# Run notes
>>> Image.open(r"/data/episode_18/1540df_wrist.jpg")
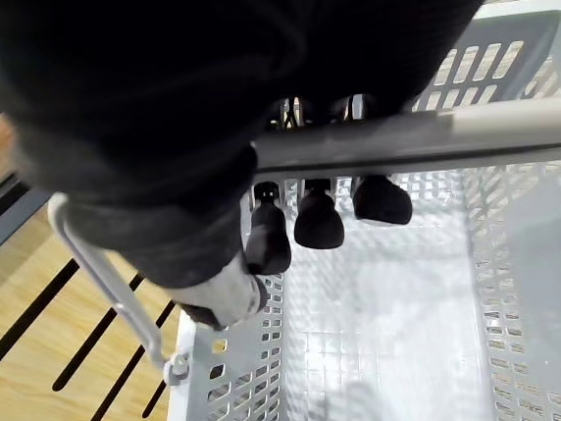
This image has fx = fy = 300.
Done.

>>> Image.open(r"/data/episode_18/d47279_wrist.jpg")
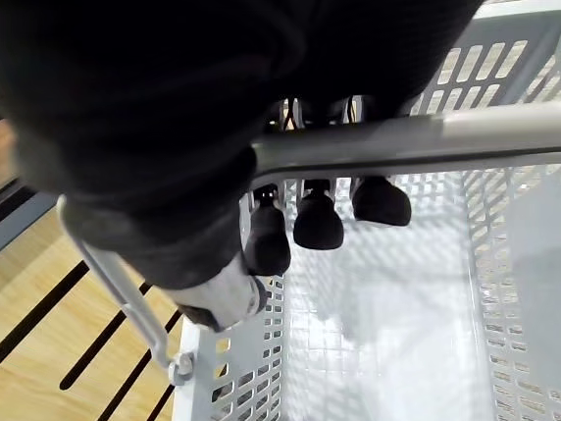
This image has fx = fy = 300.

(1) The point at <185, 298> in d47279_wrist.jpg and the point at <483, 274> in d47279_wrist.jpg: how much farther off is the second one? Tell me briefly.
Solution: by 21.6cm
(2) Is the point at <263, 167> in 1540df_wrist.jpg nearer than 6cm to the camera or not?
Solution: nope
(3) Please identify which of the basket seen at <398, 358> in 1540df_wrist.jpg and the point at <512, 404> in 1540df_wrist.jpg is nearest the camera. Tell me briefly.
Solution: The point at <512, 404> in 1540df_wrist.jpg is closer to the camera.
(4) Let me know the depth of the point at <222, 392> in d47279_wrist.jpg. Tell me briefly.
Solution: Its depth is about 19.1cm.
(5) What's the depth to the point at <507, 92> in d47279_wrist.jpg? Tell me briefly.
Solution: About 23.1cm from the camera.
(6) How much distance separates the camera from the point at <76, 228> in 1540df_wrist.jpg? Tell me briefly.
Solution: Looks like 6.0cm.
